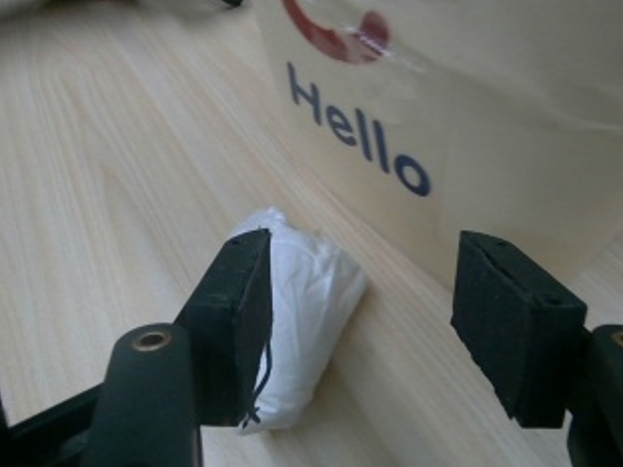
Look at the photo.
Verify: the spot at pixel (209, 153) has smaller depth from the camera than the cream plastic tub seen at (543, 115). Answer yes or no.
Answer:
no
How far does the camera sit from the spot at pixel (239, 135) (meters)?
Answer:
about 0.226 m
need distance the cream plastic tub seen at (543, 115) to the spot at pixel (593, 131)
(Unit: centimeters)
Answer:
about 0.9 cm
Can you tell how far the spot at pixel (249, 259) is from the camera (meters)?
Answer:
about 0.086 m
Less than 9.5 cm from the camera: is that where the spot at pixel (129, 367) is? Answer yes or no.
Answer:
yes
